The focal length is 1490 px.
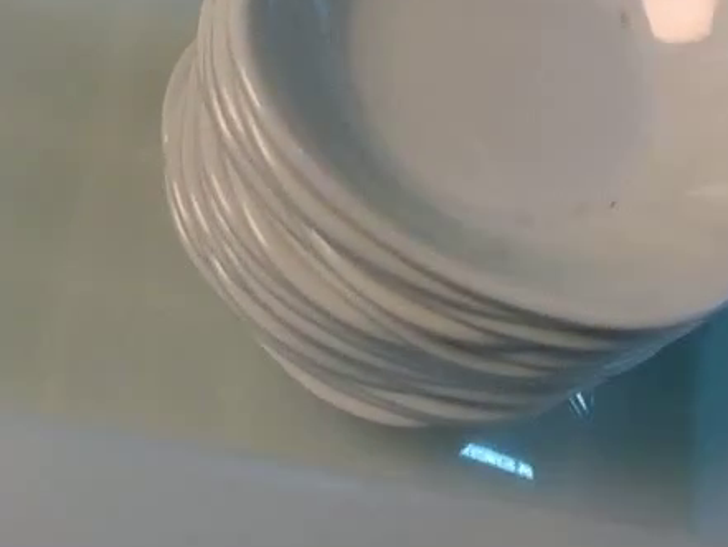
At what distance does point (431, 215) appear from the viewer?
311 millimetres

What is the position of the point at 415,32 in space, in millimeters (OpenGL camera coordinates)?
(11, 53, -330)

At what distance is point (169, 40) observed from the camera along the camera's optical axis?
0.418 meters

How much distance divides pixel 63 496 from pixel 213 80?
101 mm

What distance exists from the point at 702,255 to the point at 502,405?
2.29 inches

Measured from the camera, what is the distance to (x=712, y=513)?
0.413 metres

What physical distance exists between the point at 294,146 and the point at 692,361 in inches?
7.34

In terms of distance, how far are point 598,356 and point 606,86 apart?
0.066 meters

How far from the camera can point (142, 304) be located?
39.1cm

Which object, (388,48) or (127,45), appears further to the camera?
(127,45)

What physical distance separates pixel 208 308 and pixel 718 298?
0.145 meters

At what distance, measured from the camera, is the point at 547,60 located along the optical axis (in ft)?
1.109

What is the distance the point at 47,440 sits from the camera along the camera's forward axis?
0.770 ft

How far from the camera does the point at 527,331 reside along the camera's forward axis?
300 millimetres

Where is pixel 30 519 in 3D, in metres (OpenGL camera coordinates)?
(-0.052, -0.039, -0.230)

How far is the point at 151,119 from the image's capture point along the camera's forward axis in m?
0.409

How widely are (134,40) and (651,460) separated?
0.185m

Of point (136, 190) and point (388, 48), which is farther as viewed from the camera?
point (136, 190)

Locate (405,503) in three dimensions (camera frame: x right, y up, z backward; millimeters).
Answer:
(7, -38, -247)

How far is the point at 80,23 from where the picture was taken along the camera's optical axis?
1.352ft
